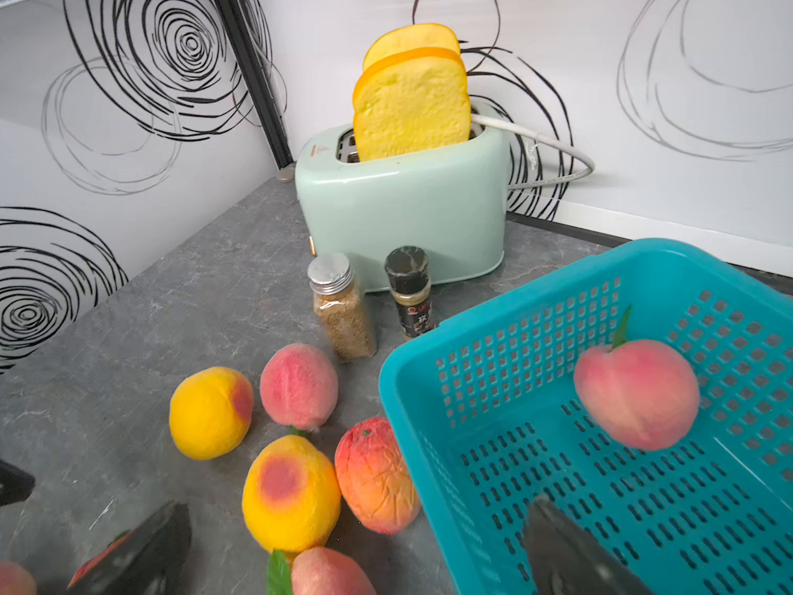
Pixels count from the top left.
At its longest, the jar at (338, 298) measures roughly 11.4 centimeters.
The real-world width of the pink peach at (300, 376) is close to 7.2 centimeters.
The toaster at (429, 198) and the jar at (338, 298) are 12.8 centimeters apart.
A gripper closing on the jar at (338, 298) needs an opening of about 4.8 centimeters.
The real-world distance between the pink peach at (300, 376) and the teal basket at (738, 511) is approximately 32.7 centimeters.
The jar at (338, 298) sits 33.3 centimeters from the camera.
